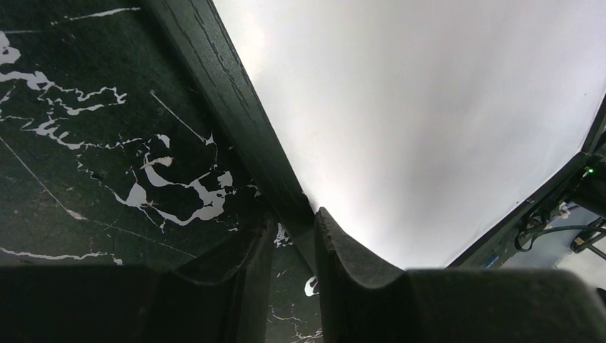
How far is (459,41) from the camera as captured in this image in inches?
6.14

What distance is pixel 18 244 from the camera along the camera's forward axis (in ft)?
0.325

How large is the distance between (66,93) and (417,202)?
0.673ft

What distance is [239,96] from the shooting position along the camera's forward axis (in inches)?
4.33

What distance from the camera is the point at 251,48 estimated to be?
0.341ft

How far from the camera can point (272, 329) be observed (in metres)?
0.208

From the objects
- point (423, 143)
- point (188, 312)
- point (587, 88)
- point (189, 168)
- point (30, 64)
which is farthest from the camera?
point (587, 88)

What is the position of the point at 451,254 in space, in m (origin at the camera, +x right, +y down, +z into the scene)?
(0.156, 0.080, 0.310)

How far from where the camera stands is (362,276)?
0.066m

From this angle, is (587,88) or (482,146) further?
(587,88)

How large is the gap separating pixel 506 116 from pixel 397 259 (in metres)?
0.134

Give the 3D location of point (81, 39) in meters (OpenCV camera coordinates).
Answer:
(-0.058, -0.036, 0.082)

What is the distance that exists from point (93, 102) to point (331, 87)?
3.37 inches

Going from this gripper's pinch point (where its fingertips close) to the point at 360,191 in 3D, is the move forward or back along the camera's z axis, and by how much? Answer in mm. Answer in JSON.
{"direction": "forward", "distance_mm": 27}

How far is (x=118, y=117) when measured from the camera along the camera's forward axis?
0.096m

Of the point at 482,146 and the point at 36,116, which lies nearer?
the point at 36,116

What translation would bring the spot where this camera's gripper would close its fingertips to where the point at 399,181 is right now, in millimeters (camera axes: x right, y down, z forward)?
(66, -14, 42)

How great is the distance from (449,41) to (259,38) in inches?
4.08

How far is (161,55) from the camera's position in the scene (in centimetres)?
9.4

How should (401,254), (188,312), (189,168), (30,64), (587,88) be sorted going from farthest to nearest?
(587,88) > (401,254) > (189,168) > (30,64) > (188,312)

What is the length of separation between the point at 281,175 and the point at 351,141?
40 millimetres

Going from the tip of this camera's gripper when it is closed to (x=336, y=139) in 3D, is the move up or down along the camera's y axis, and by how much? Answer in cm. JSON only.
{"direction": "up", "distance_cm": 3.4}

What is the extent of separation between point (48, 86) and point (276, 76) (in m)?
0.069

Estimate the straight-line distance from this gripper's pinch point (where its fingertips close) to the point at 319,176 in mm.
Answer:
21

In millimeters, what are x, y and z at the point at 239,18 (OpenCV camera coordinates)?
(-18, -49, 97)

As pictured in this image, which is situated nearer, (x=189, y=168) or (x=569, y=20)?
(x=189, y=168)

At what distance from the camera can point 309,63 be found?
0.118 m
